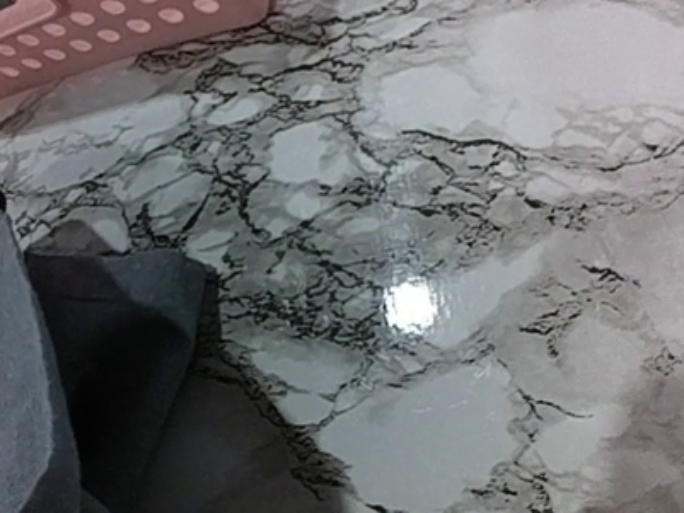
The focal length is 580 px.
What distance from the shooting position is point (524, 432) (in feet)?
0.489

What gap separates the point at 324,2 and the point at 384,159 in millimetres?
67

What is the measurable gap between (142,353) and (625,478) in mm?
150

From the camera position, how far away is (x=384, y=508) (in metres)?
0.156

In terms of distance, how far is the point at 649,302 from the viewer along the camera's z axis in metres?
0.145

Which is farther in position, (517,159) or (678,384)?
(517,159)

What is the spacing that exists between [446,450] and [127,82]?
7.24 inches

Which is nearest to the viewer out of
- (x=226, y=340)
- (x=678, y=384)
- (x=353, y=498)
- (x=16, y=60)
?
(x=678, y=384)

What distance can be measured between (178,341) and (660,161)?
158 mm

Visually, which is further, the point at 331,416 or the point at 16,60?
the point at 16,60

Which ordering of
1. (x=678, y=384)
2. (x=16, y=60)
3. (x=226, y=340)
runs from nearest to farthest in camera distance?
(x=678, y=384), (x=226, y=340), (x=16, y=60)

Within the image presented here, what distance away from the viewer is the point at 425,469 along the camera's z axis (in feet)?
0.510

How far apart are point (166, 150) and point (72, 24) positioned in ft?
0.199

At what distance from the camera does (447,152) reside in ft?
0.564

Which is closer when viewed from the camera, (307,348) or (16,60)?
(307,348)

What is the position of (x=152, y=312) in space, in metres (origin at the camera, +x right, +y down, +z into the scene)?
(-0.060, 0.018, 0.179)

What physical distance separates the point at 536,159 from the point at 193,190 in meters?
0.114

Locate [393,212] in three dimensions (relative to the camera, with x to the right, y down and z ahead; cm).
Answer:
(1.5, -1.3, 17.4)

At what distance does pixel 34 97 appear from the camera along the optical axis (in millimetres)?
240

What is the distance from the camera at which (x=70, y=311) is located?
0.578 feet

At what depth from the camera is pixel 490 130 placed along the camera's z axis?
169 millimetres

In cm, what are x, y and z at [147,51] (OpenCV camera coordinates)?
(-7.8, -8.5, 22.0)

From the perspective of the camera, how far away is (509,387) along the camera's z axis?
0.502 feet
